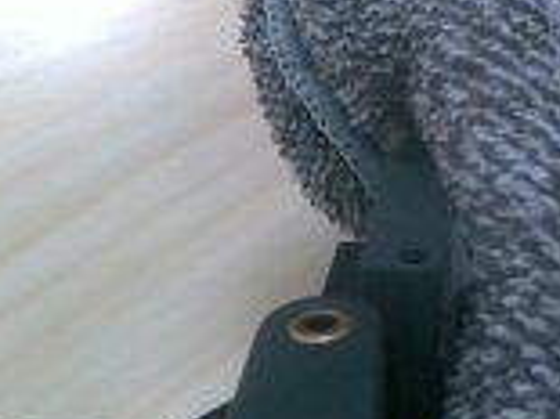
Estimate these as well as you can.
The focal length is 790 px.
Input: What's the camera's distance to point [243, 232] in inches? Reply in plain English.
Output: The camera's distance to point [243, 232] comes out to 7.7 inches.
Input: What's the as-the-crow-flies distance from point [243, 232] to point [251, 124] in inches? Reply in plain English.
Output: Taking depth into account, point [243, 232] and point [251, 124] are 1.3 inches apart.
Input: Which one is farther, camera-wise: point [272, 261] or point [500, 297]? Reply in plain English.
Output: Between point [272, 261] and point [500, 297], the one lying at greater depth is point [272, 261].
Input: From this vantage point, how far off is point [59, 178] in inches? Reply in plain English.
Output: The depth of point [59, 178] is 8.0 inches.
